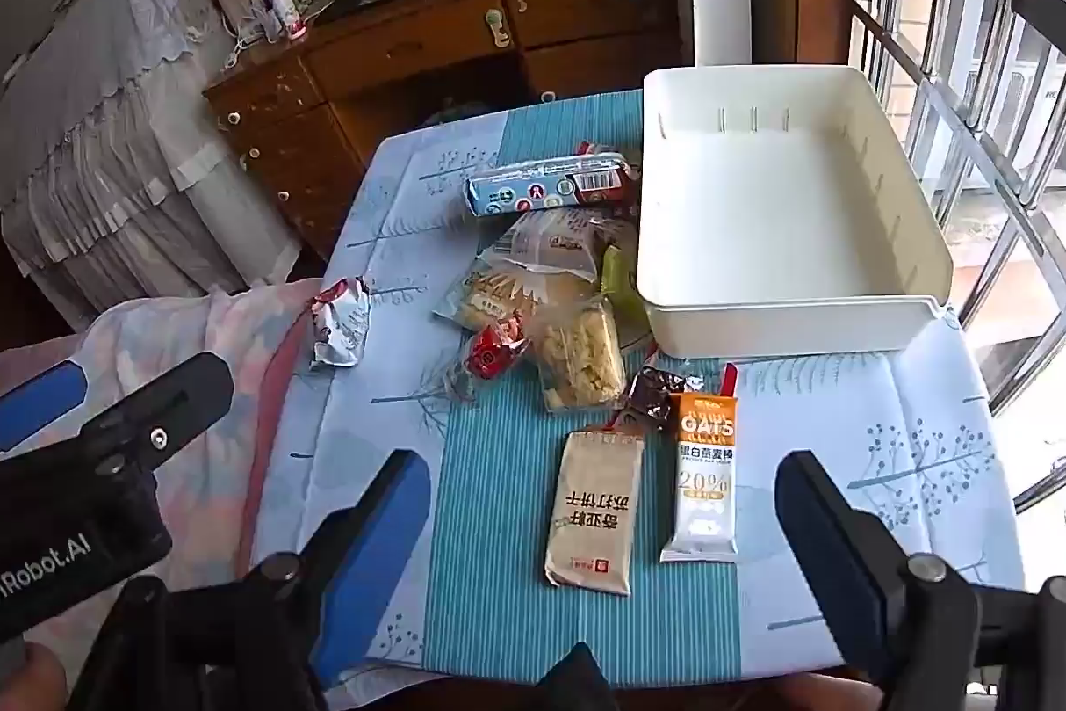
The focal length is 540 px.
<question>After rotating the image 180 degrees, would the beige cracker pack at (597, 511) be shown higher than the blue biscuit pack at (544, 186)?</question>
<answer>yes</answer>
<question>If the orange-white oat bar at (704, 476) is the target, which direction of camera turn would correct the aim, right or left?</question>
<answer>right</answer>
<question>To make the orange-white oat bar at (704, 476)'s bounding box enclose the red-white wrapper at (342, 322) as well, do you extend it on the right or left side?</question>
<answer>left</answer>
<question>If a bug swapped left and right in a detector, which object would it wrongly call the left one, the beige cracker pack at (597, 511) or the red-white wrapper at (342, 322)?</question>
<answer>the beige cracker pack</answer>
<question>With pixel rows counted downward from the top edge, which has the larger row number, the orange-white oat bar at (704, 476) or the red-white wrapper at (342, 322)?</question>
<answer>the orange-white oat bar</answer>
